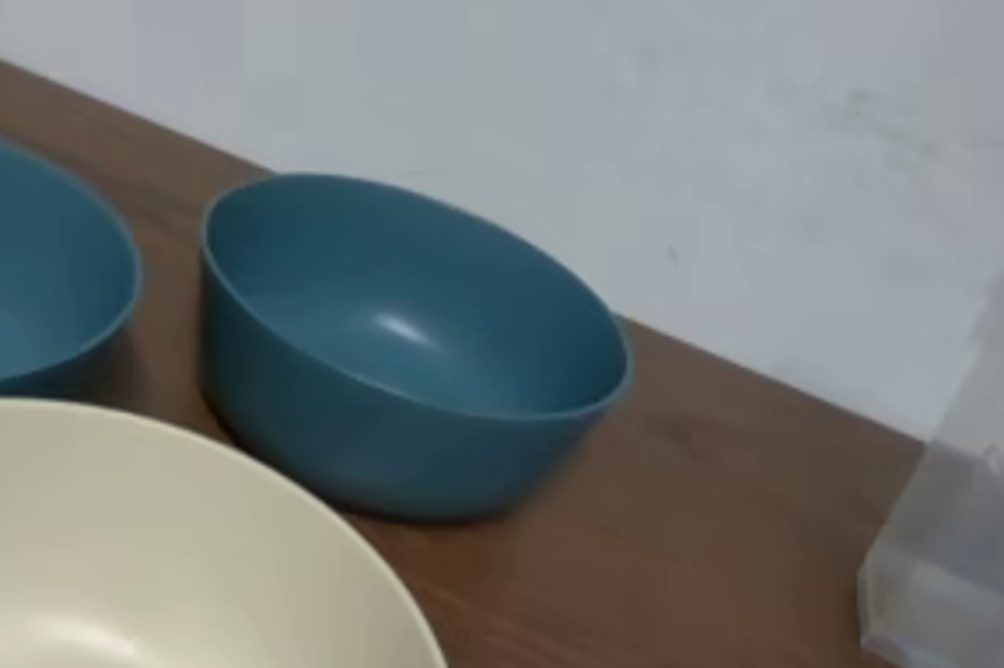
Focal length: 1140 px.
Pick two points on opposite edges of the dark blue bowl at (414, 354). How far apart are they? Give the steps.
Physical size: about 13.5 cm
Opposite edges: (206, 284), (586, 426)
Size in pixels = sqrt((586 - 206)^2 + (426 - 284)^2) = 406 px
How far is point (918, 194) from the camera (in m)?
0.560
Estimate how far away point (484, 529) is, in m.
0.423
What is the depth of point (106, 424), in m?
0.298
